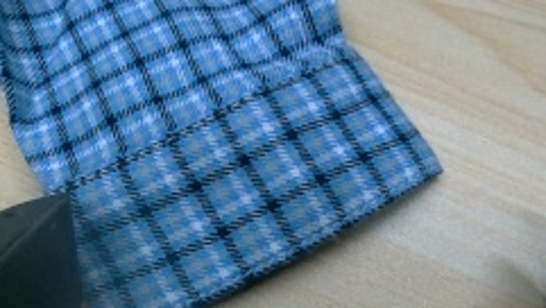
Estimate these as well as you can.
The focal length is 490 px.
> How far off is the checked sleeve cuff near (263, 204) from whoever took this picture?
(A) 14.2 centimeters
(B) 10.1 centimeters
B
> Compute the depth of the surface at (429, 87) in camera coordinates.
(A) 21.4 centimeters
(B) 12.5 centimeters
B
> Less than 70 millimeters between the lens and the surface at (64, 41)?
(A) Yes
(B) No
B
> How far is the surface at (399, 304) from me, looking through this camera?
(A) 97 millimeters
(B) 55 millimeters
A
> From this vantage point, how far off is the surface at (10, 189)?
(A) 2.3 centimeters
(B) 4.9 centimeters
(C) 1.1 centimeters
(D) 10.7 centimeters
D
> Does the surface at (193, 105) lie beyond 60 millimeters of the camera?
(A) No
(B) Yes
B
